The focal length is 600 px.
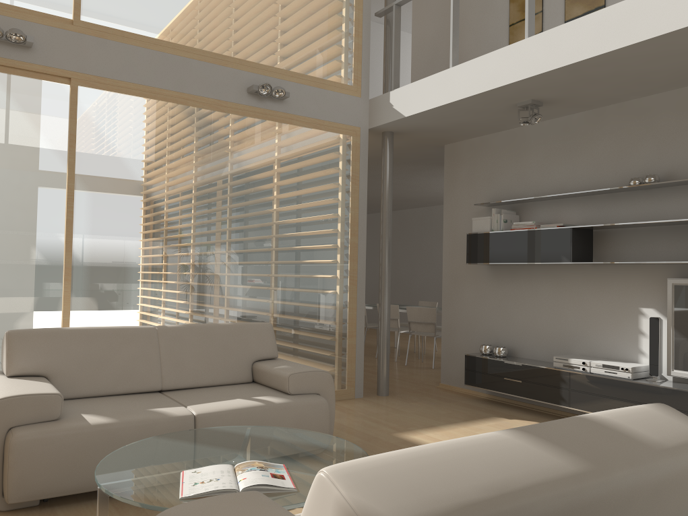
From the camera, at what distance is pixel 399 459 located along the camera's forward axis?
1190mm

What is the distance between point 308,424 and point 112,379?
1257mm

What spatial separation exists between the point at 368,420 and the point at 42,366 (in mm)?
2590

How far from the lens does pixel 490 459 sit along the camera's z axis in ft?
4.14

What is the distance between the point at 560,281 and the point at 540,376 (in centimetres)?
89

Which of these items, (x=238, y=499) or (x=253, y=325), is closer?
(x=238, y=499)

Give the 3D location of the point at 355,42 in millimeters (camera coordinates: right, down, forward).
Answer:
(115, -2150, 5967)

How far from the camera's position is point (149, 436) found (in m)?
3.21

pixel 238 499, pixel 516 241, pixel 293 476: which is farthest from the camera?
pixel 516 241

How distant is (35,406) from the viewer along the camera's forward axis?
9.97 feet

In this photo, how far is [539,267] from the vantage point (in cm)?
559

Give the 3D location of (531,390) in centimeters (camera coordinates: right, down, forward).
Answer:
(165, 117, 526)

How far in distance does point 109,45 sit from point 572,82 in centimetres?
356

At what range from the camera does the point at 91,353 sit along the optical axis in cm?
372

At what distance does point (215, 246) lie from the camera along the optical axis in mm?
5109

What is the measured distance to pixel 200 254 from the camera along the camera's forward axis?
5.03 metres

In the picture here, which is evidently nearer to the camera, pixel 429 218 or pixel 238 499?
pixel 238 499

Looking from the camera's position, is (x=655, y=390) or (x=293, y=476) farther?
(x=655, y=390)

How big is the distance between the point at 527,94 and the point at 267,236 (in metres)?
2.51

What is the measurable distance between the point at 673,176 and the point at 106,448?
4364 millimetres

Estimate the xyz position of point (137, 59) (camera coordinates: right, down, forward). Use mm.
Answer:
(-1645, -1579, 4754)

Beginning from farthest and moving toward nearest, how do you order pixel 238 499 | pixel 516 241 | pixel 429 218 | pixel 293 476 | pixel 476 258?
pixel 429 218 → pixel 476 258 → pixel 516 241 → pixel 293 476 → pixel 238 499

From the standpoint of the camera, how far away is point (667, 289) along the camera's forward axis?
4.52 meters
